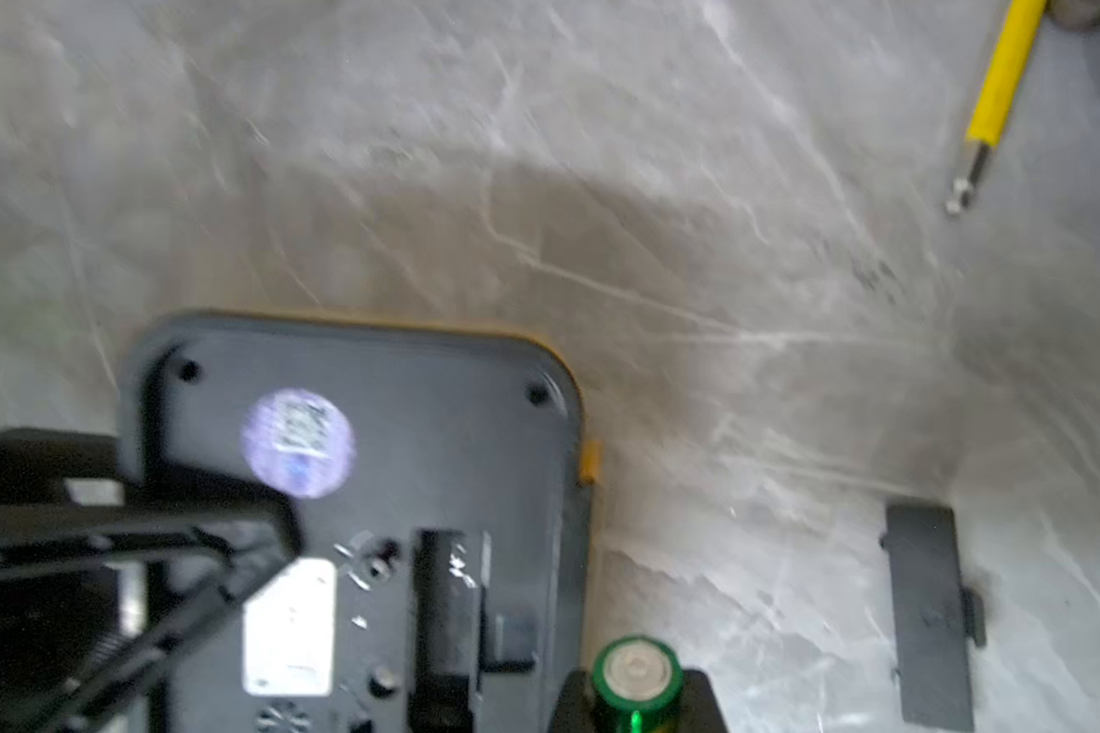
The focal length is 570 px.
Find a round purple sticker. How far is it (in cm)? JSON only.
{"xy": [295, 434], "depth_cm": 13.1}
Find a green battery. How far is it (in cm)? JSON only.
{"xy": [635, 671], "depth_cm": 8.6}
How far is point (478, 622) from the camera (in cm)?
14.4
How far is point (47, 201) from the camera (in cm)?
29.0
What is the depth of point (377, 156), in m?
0.23
